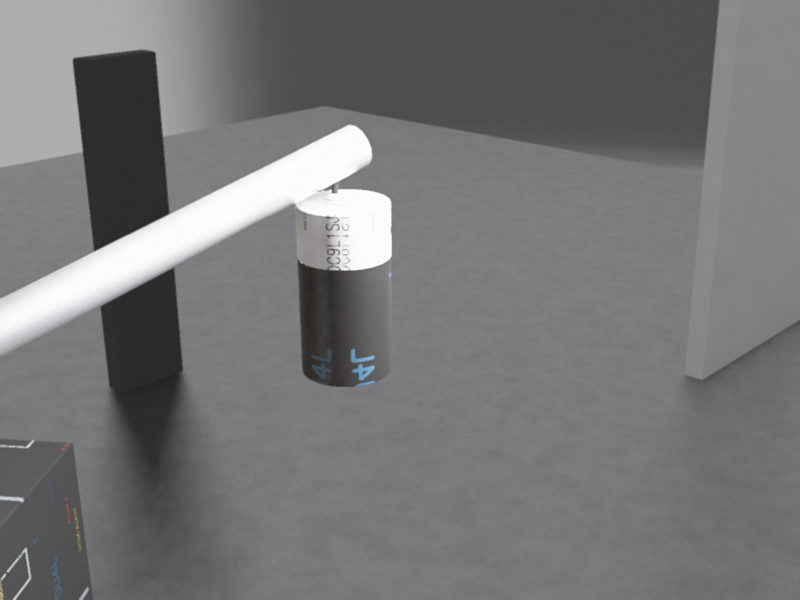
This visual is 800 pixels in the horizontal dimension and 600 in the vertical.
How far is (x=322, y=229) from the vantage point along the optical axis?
0.285 m

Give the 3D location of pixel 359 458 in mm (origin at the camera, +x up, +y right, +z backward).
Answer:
(-366, -94, -2500)

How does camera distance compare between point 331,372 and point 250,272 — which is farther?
point 250,272

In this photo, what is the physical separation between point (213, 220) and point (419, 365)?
2.729 meters

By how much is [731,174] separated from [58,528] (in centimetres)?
241.6

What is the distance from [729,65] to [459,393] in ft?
3.445

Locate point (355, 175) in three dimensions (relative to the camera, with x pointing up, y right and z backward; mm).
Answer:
(575, -205, -4995)

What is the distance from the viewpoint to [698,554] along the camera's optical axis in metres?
2.129

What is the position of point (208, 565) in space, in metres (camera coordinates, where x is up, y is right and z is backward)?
(-0.517, -0.373, -2.107)

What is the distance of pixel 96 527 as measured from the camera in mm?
2237

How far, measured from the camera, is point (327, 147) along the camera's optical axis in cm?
28.8

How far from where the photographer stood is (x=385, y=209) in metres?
0.290

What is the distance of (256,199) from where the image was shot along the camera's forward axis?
0.900 ft

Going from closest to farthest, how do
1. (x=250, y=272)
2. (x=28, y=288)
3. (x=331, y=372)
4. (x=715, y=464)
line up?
(x=28, y=288)
(x=331, y=372)
(x=715, y=464)
(x=250, y=272)

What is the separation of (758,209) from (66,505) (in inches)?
102.04

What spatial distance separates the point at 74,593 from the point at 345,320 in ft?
1.195

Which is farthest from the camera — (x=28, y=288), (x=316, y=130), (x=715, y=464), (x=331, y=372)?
(x=316, y=130)

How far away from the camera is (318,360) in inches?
11.81

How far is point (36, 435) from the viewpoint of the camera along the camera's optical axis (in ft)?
8.594

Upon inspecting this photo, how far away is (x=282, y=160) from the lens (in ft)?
0.931

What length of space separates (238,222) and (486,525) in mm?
2031

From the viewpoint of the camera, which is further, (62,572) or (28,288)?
(62,572)
